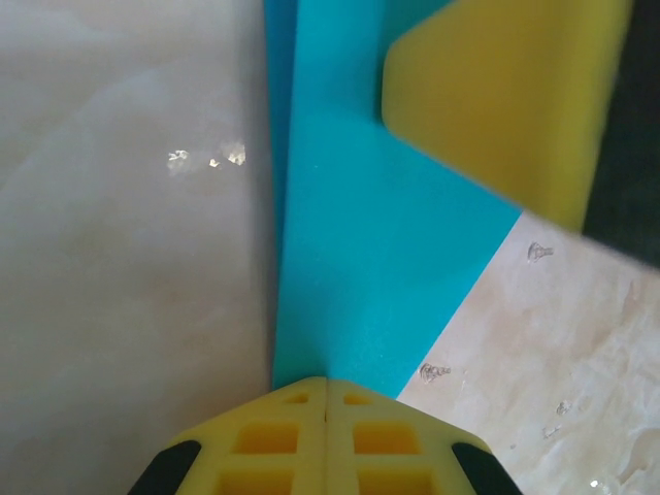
What distance is pixel (146, 267) from the camera at?
71 mm
quick check: pixel (408, 342) or pixel (22, 376) closer to cam?
pixel (22, 376)
Distance from camera to pixel (103, 199): does it exceed 30 mm? (yes/no)
yes
